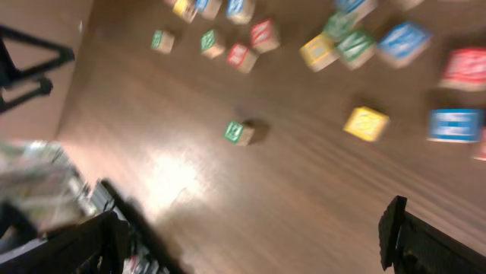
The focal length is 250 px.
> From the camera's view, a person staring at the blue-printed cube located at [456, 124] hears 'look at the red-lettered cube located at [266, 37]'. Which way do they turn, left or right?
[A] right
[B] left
[B] left
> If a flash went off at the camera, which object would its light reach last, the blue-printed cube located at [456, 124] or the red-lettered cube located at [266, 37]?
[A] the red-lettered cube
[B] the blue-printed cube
[A] the red-lettered cube
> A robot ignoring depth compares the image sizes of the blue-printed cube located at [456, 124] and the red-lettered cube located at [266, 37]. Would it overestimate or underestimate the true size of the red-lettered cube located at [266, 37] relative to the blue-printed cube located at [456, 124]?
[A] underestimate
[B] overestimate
[A] underestimate
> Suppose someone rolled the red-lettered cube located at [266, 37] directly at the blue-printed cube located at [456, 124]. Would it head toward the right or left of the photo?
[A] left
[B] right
[B] right
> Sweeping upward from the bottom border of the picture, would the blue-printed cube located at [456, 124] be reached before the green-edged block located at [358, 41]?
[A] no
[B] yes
[B] yes
